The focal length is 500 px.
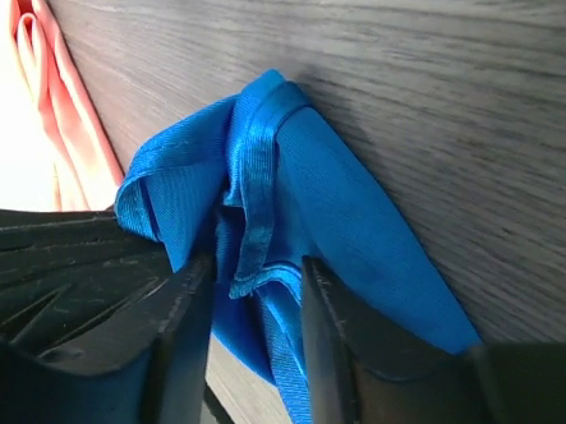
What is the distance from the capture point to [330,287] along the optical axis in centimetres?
11.2

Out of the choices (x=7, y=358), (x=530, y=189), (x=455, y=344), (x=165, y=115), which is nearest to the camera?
(x=7, y=358)

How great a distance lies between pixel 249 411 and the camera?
30.0 cm

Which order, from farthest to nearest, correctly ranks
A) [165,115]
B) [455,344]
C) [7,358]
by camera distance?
[165,115] > [455,344] > [7,358]

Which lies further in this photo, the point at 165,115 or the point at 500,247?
the point at 165,115

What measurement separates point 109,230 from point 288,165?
62 mm

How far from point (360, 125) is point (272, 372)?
91 millimetres

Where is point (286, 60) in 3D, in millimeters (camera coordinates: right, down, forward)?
(1, -41, 136)

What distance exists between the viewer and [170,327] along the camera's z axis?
0.088 meters

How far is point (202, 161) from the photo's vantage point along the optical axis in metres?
0.130

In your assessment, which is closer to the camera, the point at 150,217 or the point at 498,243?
the point at 498,243

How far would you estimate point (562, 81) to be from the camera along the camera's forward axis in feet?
0.251

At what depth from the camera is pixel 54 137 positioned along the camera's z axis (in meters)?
0.379

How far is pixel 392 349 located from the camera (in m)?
0.080

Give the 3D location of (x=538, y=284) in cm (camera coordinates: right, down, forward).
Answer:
(4.7, 1.3, 9.3)

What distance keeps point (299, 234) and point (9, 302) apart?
7.9cm

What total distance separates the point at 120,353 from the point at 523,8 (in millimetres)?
81

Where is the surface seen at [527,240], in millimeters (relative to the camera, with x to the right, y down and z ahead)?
(44, 5, 92)

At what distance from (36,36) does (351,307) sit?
35.8cm

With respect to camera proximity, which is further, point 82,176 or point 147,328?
point 82,176

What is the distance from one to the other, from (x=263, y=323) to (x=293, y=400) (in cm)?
2.6

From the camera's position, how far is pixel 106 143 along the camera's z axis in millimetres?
360

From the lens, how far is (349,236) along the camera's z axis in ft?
0.387
